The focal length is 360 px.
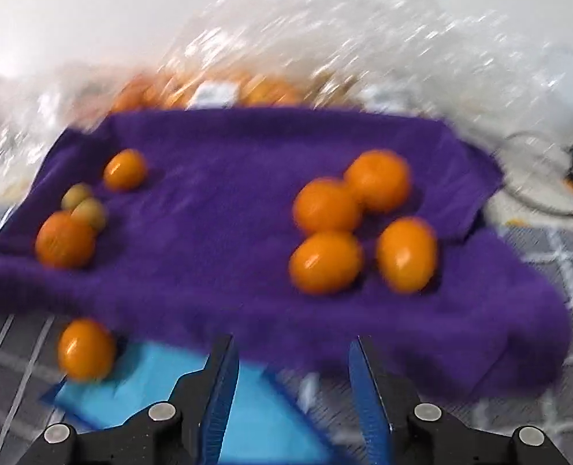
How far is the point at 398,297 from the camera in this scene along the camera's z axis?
18.1cm

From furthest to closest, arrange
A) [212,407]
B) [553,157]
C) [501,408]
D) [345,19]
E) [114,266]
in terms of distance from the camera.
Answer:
[345,19] > [553,157] > [114,266] > [501,408] > [212,407]

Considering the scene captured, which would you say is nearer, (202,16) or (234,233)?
(234,233)

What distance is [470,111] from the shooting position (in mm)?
309

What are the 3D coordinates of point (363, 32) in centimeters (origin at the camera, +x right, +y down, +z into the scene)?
(8.0, -21.6, 33.2)

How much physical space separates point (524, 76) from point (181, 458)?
406mm

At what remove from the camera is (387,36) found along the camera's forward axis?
320mm

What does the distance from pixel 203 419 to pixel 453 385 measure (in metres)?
0.119

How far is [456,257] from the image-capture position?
193 mm

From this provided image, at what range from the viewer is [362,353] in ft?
0.332

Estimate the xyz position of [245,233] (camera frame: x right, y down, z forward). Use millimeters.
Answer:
(-26, 0, 228)

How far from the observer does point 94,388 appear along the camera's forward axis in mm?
157

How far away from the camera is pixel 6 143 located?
1.022 ft

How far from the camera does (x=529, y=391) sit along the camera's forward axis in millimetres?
137

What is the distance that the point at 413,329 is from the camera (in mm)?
137

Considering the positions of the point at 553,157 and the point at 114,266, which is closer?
the point at 114,266

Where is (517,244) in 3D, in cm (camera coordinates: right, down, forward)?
(16.0, 0.6, 20.9)

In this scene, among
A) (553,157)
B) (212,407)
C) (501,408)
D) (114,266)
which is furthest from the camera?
(553,157)

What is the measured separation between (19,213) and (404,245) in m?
0.271

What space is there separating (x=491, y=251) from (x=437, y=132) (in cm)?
13.2

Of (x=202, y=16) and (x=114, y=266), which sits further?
(x=202, y=16)

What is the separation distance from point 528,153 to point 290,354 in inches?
11.94

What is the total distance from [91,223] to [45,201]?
63 mm
